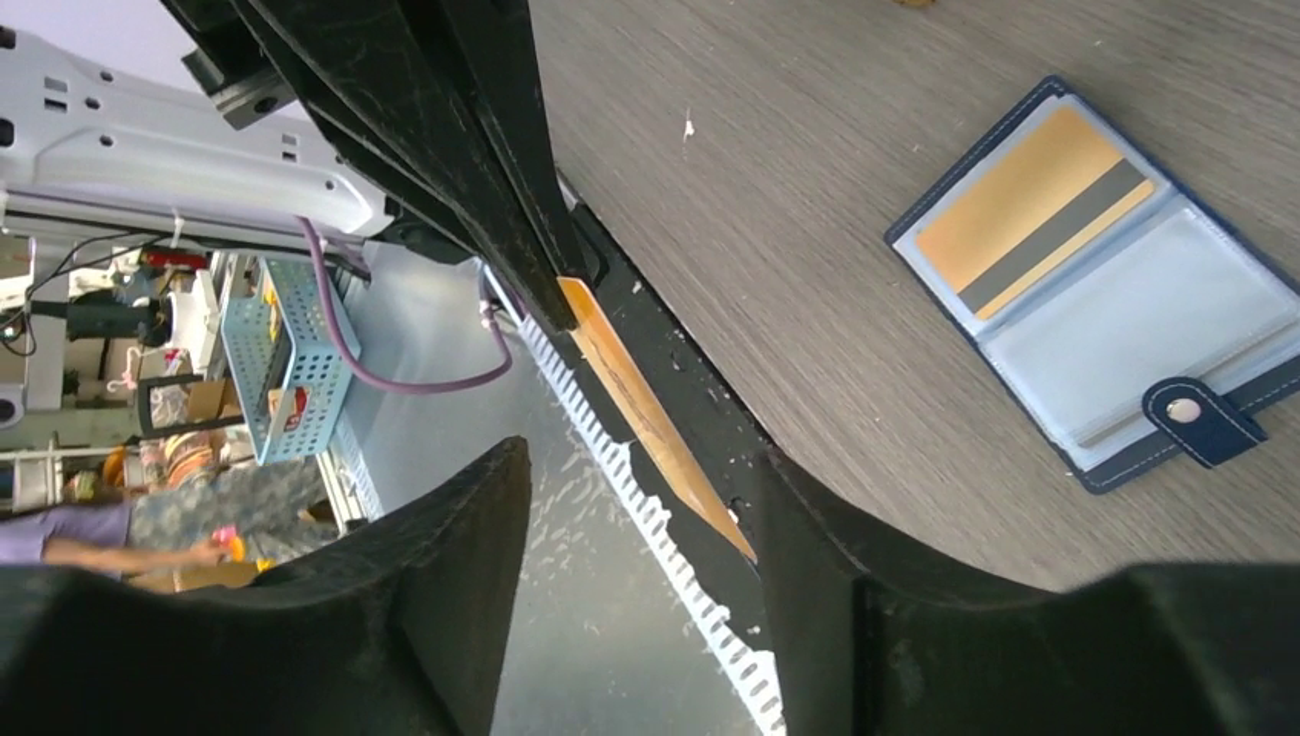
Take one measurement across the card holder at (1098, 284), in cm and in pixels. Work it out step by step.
Real span ≈ 16.6 cm
Edge pixels: (967, 155), (1250, 447)
Apparent span = √((1250 − 967)² + (447 − 155)²) = 407 px
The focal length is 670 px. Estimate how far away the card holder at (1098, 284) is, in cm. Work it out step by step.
Distance from the camera = focal length × real span ÷ apparent span = 670 × 16.6 ÷ 407 = 27.3 cm
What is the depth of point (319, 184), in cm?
41.6
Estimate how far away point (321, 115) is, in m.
0.153
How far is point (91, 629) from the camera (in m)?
0.033
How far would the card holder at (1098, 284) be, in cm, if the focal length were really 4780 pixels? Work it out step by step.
Distance from the camera = focal length × real span ÷ apparent span = 4780 × 16.6 ÷ 407 = 195.0 cm
